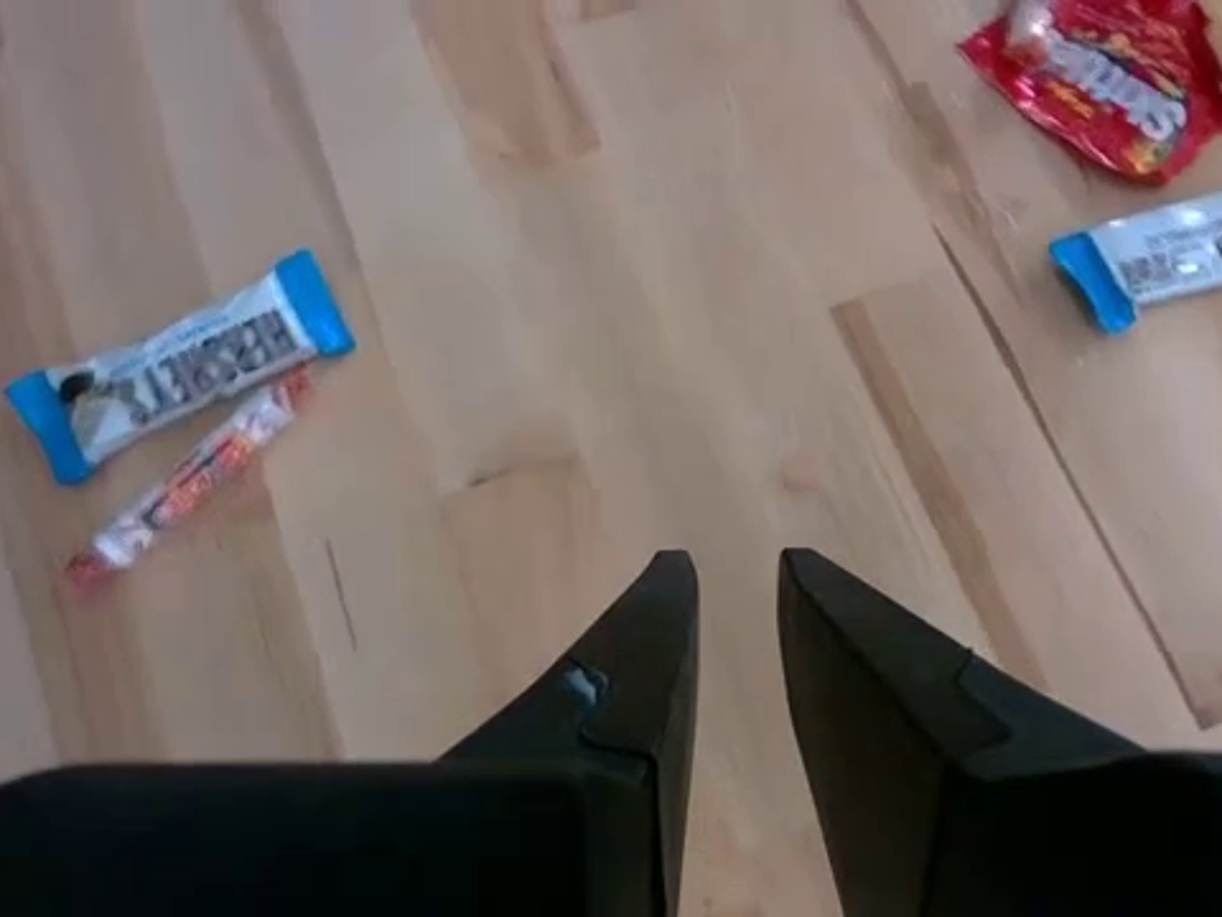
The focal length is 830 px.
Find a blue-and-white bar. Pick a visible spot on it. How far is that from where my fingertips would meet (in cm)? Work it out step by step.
Where the fingertips would meet: at (756, 594), depth ≈ 10.9 cm
Blue-and-white bar: at (182, 362), depth ≈ 23.8 cm
Ahead = object depth - fingertip depth = 23.8 - 10.9 = 12.9 cm
Right of the fingertips ≈ -15.3 cm
Down from the fingertips ≈ -4.4 cm
Straight-line distance = √(ahead² + right² + down²) = √(12.9² + (-15.3)² + (-4.4)²) = 20.5 cm
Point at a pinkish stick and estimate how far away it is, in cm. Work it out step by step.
Location: (189, 472)
Opposite edges: (84, 582), (307, 373)
Span in the image = √((307 - 84)² + (582 - 373)²) = 306 px
Actual span ≈ 8.3 cm
Depth = focal length · actual span / span in the image = 830 · 8.3 / 306 = 22.5 cm
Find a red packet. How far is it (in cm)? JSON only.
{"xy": [1101, 72], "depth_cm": 27.1}
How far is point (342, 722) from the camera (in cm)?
22.7
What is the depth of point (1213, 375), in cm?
25.4
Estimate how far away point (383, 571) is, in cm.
23.7
